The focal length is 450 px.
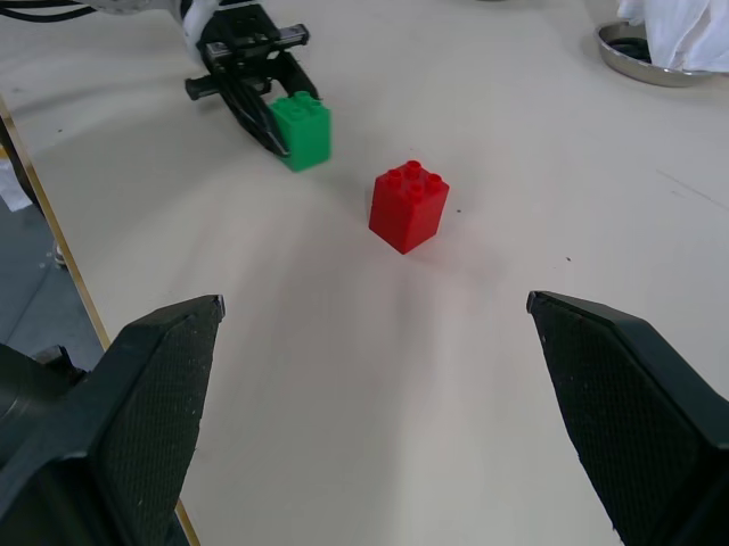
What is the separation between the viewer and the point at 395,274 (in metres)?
0.263

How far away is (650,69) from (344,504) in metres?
0.515

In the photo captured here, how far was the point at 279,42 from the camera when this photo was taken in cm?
32.7

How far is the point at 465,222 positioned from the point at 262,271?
136 millimetres

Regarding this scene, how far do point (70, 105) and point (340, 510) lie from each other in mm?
363

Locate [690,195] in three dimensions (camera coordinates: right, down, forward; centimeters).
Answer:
(25.2, -5.6, 33.3)

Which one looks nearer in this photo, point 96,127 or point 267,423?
point 267,423

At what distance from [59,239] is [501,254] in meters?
0.264

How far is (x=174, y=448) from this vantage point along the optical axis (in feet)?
0.244

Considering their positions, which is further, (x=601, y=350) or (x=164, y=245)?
(x=164, y=245)

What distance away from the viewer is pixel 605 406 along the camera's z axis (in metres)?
0.074

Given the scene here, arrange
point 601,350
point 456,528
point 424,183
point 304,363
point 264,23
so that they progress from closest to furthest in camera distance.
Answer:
point 601,350 < point 456,528 < point 304,363 < point 424,183 < point 264,23

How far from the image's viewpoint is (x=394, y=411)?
20.5cm

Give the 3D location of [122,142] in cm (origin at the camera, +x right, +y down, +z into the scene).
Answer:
(-17.0, -9.3, 32.8)

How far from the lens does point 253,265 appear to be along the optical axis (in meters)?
0.260

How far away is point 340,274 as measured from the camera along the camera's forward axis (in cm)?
26.0

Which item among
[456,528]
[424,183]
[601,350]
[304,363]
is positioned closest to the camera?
[601,350]

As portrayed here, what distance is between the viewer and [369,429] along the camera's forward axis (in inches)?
7.81

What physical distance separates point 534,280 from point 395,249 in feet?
0.277

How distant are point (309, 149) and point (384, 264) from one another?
106 millimetres

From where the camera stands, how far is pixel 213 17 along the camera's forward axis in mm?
320

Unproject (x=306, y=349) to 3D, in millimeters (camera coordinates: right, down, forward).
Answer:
(-24, 40, 224)
